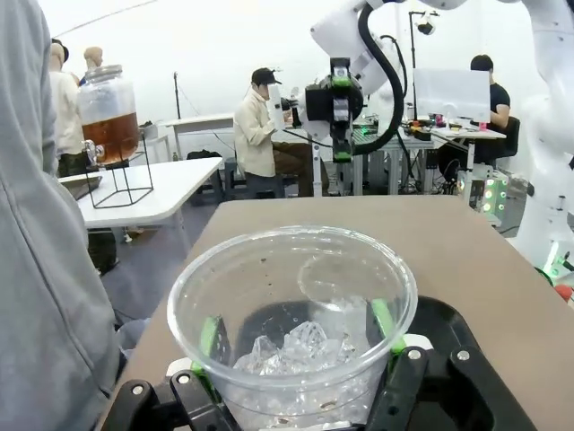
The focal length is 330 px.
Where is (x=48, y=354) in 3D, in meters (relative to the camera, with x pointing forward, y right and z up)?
(0.248, -0.243, -0.136)

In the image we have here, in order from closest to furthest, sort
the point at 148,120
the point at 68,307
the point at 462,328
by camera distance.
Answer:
the point at 68,307 → the point at 462,328 → the point at 148,120

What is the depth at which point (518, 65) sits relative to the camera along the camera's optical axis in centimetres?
267.2

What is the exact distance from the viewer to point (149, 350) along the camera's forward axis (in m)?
0.343

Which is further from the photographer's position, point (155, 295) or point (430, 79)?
point (430, 79)

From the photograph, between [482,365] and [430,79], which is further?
[430,79]

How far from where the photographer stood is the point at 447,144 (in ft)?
8.328

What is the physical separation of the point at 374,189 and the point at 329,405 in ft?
8.512

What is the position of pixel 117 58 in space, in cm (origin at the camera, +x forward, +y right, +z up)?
(333.8, -212.6, 202.5)

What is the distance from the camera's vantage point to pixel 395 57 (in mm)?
1985

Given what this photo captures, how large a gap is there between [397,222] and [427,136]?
73.34 inches

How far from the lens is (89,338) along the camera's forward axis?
0.313 m

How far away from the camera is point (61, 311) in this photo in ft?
0.902

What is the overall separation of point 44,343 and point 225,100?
3.599m

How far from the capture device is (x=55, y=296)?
0.885 feet

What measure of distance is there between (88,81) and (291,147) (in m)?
1.843

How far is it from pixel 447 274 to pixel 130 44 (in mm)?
4218

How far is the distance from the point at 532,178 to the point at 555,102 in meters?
0.189

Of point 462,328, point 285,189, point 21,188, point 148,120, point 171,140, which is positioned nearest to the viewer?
point 21,188

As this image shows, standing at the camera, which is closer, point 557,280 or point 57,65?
point 557,280

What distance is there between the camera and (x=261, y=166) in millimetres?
2342

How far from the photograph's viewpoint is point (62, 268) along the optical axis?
297mm

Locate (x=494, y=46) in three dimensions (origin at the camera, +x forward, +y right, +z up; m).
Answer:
(3.032, 2.560, 2.157)
